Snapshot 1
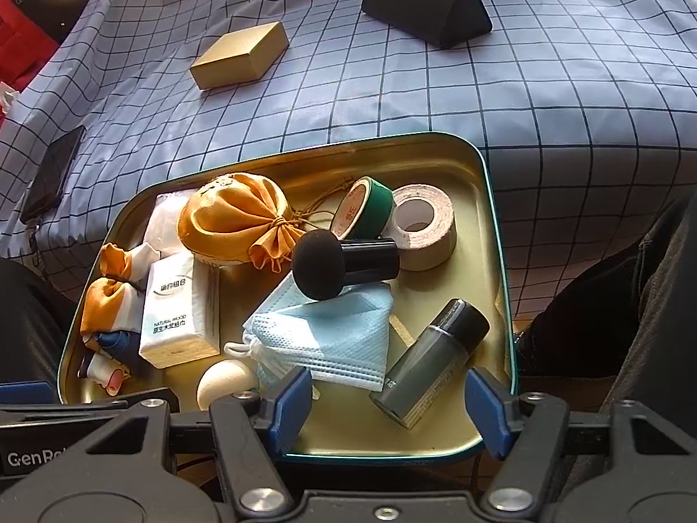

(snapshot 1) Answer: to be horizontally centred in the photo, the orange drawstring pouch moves right.
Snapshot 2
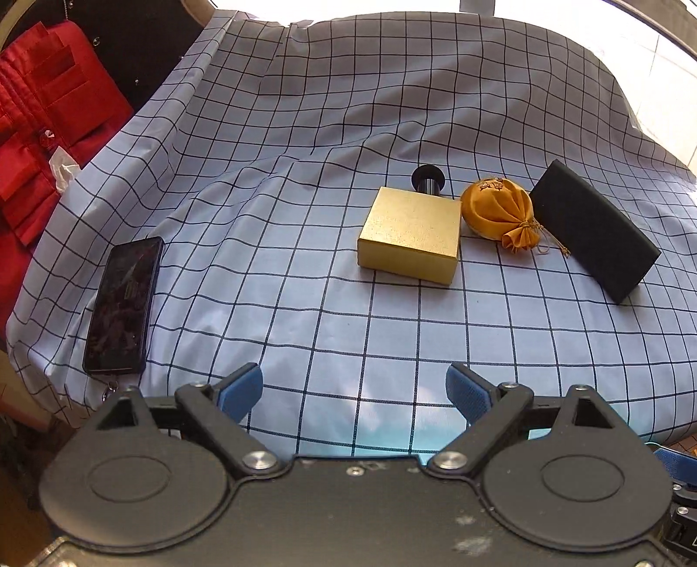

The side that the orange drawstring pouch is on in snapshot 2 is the right.
